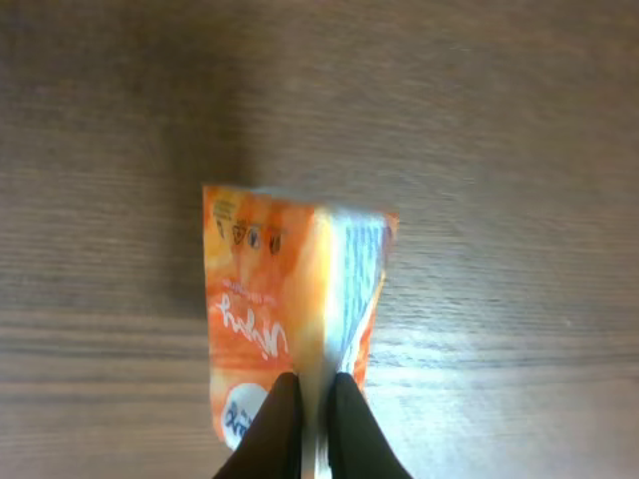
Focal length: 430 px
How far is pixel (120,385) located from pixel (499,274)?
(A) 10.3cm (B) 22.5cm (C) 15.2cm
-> C
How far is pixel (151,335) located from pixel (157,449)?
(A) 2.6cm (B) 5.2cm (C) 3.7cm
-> B
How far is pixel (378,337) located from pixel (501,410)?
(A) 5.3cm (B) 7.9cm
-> B
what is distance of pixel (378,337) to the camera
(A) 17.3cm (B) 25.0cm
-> A
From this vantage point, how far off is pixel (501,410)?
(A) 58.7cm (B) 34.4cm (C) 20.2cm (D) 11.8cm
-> C
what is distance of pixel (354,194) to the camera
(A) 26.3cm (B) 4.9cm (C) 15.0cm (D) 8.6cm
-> C
